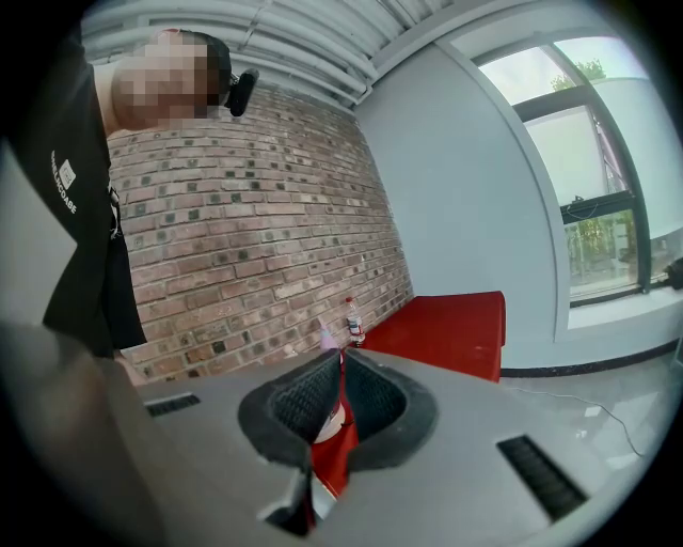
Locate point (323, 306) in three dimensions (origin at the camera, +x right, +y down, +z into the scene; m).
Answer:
(-0.081, 0.163, 0.724)

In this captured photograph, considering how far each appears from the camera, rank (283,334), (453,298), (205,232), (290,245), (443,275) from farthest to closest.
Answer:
(443,275)
(453,298)
(290,245)
(283,334)
(205,232)

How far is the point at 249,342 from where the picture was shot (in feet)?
1.640

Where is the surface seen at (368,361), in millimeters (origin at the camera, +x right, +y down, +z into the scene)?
(16, 53, 85)

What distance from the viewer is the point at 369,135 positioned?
1.214m

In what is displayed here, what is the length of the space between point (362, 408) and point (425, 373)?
42mm

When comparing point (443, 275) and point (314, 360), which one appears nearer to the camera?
point (314, 360)

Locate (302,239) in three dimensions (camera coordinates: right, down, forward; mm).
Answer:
(-176, -138, 708)

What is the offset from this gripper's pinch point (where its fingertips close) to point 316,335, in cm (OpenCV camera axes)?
(-10.3, 23.4, 56.6)

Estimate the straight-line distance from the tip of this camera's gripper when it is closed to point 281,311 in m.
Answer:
0.552

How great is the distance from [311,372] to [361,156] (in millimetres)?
1453

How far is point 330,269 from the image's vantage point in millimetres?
780

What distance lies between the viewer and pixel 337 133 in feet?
3.329

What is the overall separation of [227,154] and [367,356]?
86.4 centimetres

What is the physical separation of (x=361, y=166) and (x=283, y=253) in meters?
0.958

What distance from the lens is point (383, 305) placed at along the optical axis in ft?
3.274

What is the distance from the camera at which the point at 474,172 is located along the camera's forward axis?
76.7cm

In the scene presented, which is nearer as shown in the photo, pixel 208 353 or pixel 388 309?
pixel 208 353

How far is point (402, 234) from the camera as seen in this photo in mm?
1247

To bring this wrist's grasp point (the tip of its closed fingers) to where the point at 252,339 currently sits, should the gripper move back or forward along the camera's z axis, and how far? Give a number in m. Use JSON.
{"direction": "forward", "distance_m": 0.403}

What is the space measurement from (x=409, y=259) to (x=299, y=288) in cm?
94.7

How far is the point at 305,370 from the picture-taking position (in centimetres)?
7.4

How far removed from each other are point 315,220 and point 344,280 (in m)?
0.334

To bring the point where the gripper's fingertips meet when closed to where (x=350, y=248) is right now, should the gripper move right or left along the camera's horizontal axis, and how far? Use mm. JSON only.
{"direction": "right", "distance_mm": 57}

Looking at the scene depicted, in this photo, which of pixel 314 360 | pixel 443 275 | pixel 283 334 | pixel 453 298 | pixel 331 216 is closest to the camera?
pixel 314 360

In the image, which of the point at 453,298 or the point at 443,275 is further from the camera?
the point at 443,275

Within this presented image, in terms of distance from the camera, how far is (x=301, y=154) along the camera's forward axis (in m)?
0.772
